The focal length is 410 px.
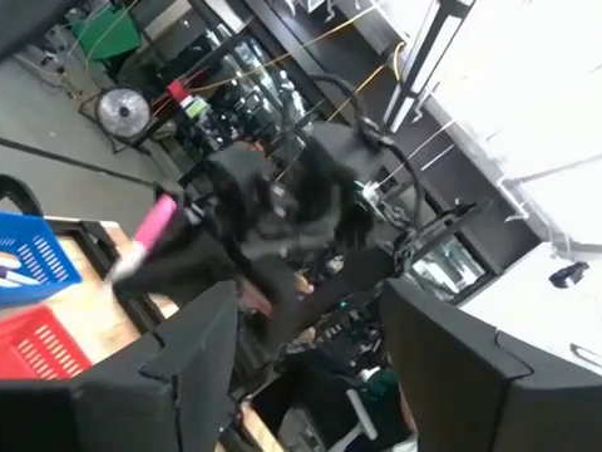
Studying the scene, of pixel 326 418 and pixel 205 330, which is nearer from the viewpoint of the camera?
pixel 205 330

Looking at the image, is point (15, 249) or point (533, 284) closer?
point (15, 249)

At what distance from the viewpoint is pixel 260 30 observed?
437.3cm

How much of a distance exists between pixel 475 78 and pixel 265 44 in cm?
216.1

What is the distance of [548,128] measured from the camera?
3301 millimetres

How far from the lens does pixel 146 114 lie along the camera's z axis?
12.021ft

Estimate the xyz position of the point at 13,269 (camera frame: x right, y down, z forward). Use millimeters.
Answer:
(-375, 56, 502)

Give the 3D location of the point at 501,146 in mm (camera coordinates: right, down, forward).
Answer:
(1862, -744, 3905)

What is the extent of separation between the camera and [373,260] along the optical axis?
23.03 inches

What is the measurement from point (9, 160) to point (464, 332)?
2.86 metres

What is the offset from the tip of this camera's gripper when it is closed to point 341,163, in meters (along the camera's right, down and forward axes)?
(0.028, -0.069, 0.215)

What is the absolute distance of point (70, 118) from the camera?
11.694 ft

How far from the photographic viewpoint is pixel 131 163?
13.140ft

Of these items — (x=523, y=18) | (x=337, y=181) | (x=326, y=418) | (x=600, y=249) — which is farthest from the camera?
(x=600, y=249)

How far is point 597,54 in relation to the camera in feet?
8.42

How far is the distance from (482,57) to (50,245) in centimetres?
356.7

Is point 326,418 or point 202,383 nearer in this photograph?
point 202,383

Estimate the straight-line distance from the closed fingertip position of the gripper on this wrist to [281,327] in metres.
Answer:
0.18

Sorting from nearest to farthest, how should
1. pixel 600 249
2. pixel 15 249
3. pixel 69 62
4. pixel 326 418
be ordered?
pixel 15 249, pixel 326 418, pixel 600 249, pixel 69 62

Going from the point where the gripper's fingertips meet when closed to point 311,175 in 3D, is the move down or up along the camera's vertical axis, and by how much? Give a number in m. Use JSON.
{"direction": "up", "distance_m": 0.062}

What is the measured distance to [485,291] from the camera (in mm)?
3838

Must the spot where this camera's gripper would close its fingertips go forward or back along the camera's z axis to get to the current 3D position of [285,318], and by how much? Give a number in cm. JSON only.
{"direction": "forward", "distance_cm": 17.6}

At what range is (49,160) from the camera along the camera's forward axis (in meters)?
2.71

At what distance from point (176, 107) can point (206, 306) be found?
4087 millimetres

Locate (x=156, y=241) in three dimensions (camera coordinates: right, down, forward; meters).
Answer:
(-0.110, 0.012, 0.300)

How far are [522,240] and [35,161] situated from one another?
410.5 centimetres

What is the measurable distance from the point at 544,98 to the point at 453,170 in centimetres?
108.8
